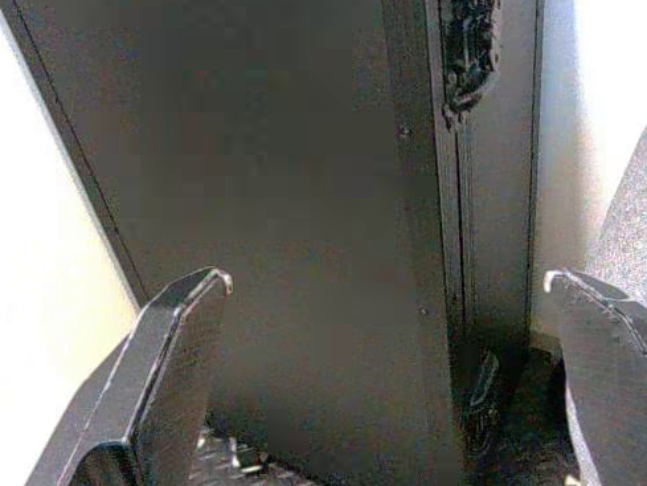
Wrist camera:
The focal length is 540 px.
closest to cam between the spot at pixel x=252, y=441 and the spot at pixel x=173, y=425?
the spot at pixel x=173, y=425
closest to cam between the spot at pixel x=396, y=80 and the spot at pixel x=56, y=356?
the spot at pixel x=396, y=80
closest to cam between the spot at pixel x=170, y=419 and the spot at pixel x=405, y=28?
the spot at pixel x=170, y=419
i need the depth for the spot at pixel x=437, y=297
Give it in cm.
approximately 42 cm
